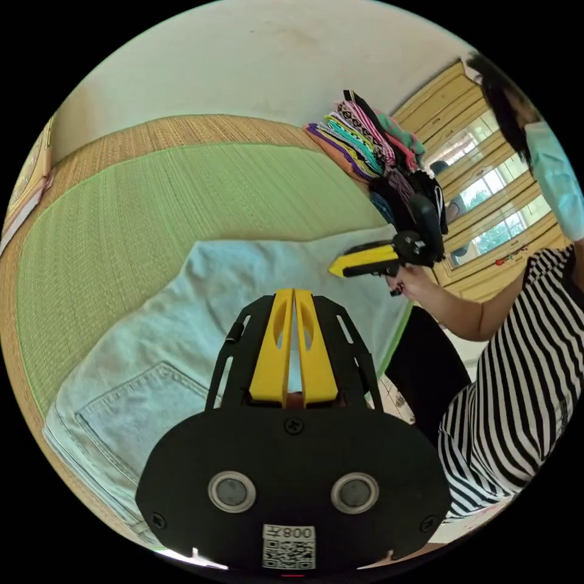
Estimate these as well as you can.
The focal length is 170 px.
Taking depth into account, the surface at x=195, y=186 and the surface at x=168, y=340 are 12.3 inches apart.
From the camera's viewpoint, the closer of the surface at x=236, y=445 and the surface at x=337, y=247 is the surface at x=236, y=445.
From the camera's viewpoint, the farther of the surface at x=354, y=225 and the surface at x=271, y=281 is the surface at x=354, y=225.
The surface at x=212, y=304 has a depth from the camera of 9.1 inches.
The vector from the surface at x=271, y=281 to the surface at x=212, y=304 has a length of 4.3 inches.
